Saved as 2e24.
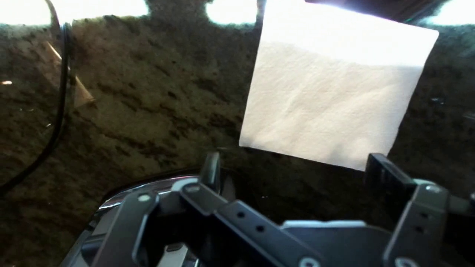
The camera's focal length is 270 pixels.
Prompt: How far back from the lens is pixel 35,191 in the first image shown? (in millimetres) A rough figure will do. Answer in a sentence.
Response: From where the picture was taken, pixel 35,191 in the first image shown is about 330 millimeters away.

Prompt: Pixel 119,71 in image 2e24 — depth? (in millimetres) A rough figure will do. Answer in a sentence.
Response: The distance between the lens and pixel 119,71 in image 2e24 is 279 millimeters.

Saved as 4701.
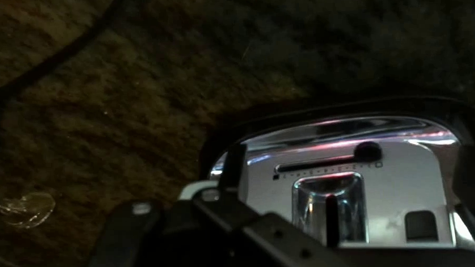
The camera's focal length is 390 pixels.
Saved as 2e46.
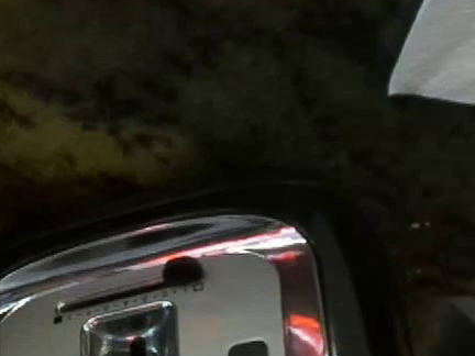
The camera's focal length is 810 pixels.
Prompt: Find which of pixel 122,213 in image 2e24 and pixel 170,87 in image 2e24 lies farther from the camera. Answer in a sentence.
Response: Of pixel 122,213 in image 2e24 and pixel 170,87 in image 2e24, the more distant from the viewpoint is pixel 170,87 in image 2e24.

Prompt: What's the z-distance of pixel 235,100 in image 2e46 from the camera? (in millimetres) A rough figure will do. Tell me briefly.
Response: The depth of pixel 235,100 in image 2e46 is 306 millimeters.

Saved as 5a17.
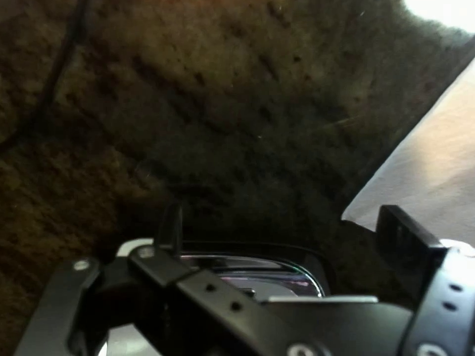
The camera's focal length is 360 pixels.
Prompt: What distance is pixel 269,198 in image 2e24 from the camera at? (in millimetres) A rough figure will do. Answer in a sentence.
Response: The range from the camera to pixel 269,198 in image 2e24 is 319 millimeters.

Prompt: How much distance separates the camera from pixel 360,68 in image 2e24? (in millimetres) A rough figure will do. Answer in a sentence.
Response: Pixel 360,68 in image 2e24 has a depth from the camera of 265 millimeters.

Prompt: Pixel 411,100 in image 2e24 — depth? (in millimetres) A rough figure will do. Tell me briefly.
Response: The scene depth at pixel 411,100 in image 2e24 is 275 millimeters.

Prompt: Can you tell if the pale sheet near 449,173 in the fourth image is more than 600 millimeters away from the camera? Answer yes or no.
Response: no

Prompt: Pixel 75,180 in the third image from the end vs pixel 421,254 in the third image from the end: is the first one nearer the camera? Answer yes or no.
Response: no

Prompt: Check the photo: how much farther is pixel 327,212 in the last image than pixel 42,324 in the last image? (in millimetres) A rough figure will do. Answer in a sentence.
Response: Measured from the camera, pixel 327,212 in the last image sits behind pixel 42,324 in the last image by 169 millimeters.

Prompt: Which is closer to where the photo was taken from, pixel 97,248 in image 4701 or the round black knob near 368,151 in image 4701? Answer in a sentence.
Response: Looking at pixel 97,248 in image 4701 and the round black knob near 368,151 in image 4701, what sits nearer the lens is pixel 97,248 in image 4701.

